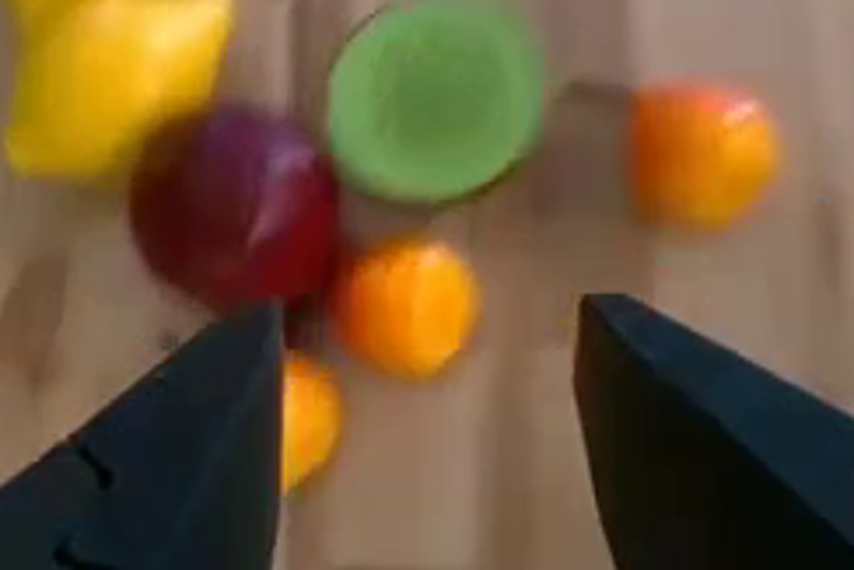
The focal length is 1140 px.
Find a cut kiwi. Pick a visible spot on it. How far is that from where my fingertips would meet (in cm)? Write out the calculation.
Where the fingertips would meet: at (452, 334), depth: about 10.9 cm
Cut kiwi: at (439, 89), depth: about 25.3 cm
Forward = object depth - fingertip depth = 25.3 - 10.9 = 14.4 cm
Right of the fingertips: about 1.1 cm
Down from the fingertips: about -3.0 cm
Straight-line distance = sqrt(forward^2 + right^2 + down^2) = sqrt(14.4^2 + 1.1^2 + (-3.0)^2) = 14.8 cm
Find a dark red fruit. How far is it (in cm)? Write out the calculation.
Pixel: (236, 190)
Edge pixels: (130, 213), (336, 201)
Size in pixels = sqrt((336 - 130)^2 + (213 - 201)^2) = 206 px
True size: about 4.5 cm
Depth = focal length * true size / size in pixels = 1140 * 4.5 / 206 = 24.9 cm
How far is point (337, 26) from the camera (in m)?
0.295
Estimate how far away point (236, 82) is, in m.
0.295
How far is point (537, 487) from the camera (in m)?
0.256
